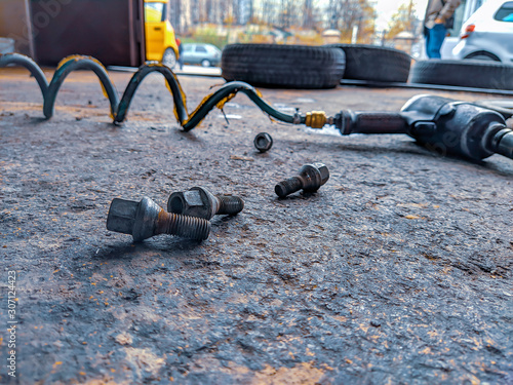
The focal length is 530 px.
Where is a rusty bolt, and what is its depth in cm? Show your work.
Pixel: (153, 221)
Edges: (109, 214), (209, 230)
Size in pixels = sqrt((209 - 109)^2 + (230 - 214)^2) = 101 px
Actual size: about 5.3 cm
Distance = focal length * actual size / size in pixels = 530 * 5.3 / 101 = 27.8 cm
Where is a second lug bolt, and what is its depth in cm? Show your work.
Pixel: (304, 180)
Edges: (276, 192), (328, 170)
Size in pixels = sqrt((328 - 276)^2 + (192 - 170)^2) = 56 px
Actual size: about 3.9 cm
Distance = focal length * actual size / size in pixels = 530 * 3.9 / 56 = 36.9 cm
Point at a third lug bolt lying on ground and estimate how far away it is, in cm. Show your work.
Pixel: (203, 203)
Edges: (167, 201), (243, 205)
Size in pixels = sqrt((243 - 167)^2 + (205 - 201)^2) = 76 px
Actual size: about 4.4 cm
Distance = focal length * actual size / size in pixels = 530 * 4.4 / 76 = 30.7 cm
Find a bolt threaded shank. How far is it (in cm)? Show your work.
Pixel: (183, 226)
Edges: (157, 222), (209, 230)
Size in pixels = sqrt((209 - 157)^2 + (230 - 222)^2) = 53 px
Actual size: about 2.8 cm
Distance = focal length * actual size / size in pixels = 530 * 2.8 / 53 = 28.0 cm
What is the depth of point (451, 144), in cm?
48.4
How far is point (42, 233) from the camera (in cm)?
29.2
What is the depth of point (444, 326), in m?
0.241
